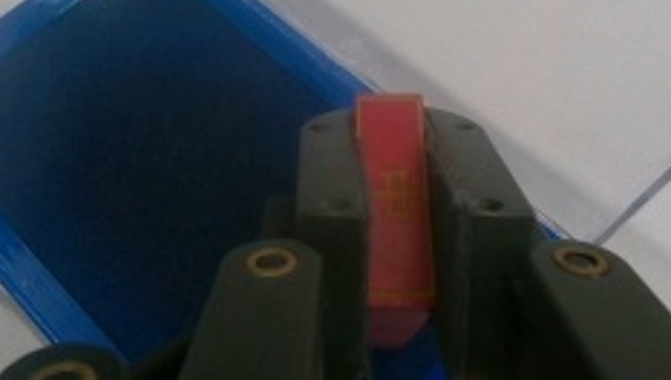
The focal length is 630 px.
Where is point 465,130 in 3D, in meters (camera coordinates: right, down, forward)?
(0.020, -0.010, 0.099)

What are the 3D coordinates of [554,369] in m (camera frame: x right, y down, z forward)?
(0.022, 0.018, 0.066)

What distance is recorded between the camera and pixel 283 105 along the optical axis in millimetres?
138

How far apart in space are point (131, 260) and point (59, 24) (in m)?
0.06

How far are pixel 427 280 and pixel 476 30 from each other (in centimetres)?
9.6

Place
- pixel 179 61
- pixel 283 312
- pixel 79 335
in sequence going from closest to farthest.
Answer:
pixel 283 312
pixel 79 335
pixel 179 61

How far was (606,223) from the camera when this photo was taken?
5.79 inches

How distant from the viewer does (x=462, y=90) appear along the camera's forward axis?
15.9 cm

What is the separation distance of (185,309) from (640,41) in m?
0.13

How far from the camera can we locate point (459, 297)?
8.0 centimetres

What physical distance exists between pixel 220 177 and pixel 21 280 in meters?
0.04

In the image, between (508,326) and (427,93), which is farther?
(427,93)

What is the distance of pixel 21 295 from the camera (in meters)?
0.12

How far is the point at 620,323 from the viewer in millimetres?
63

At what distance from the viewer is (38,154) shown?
13.2 centimetres

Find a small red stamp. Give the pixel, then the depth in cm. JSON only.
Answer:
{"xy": [393, 217], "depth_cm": 9.5}

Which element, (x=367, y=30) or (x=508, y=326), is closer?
(x=508, y=326)

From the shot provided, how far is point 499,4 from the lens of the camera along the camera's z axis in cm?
16.8
